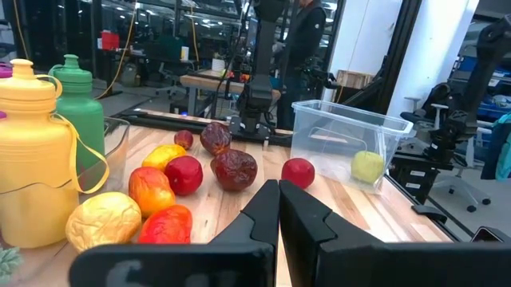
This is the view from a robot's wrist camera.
After swapping the red fruit at (184, 168) with the yellow-green round fruit at (368, 163), is the red fruit at (184, 168) on the right or left side of the yellow-green round fruit at (368, 163), as seen by the camera?
Answer:
Right
If the image were flipped so that left becomes right, which side of the yellow-green round fruit at (368, 163) would the red fruit at (184, 168) be on, left or right?
Answer:
Right
If a robot planned a grasp for the yellow-green round fruit at (368, 163) assuming it was the size of the bin at (339, 131), would it overestimate or underestimate the object's width?
Answer:
Overestimate
If a camera held a short fixed distance away must tile images to capture a whole object, which of the yellow-green round fruit at (368, 163) or the bin at (339, 131) would need more tiles?
Answer:
The bin
